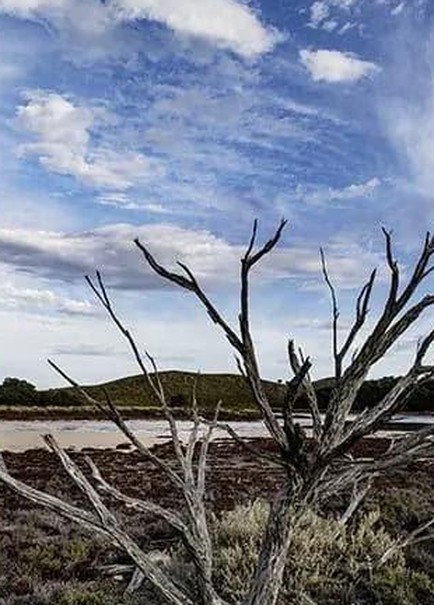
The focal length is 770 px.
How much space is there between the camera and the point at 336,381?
23.3 ft

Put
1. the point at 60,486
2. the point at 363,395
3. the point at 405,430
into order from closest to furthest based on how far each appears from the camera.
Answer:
1. the point at 60,486
2. the point at 405,430
3. the point at 363,395

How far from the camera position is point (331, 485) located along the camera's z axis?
752cm

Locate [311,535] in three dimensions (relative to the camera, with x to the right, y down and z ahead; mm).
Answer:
(1248, 3042, 10397)

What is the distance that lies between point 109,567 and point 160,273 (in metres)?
5.16

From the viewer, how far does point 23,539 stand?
1245 cm

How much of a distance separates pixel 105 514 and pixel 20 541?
5.40m

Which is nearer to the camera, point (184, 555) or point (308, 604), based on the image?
point (308, 604)

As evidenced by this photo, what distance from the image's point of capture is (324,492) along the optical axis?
7558mm

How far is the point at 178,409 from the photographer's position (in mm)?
48185

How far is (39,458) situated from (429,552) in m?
17.3

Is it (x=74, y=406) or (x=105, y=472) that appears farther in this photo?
(x=74, y=406)

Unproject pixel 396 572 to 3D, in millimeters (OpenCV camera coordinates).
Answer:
(2137, 3173, 9403)

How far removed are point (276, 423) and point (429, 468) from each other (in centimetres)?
1543

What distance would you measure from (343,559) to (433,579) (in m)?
1.17

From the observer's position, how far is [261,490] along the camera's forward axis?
18589 millimetres

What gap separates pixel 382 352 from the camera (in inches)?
274

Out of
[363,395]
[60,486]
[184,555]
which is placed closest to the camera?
[184,555]

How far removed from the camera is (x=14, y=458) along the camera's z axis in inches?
1020

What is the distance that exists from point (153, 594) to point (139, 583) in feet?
1.15

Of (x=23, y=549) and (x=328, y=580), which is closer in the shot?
(x=328, y=580)

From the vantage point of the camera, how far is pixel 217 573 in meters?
9.96

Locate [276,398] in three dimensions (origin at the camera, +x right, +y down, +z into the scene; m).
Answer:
(4.39, 6.98, 57.02)
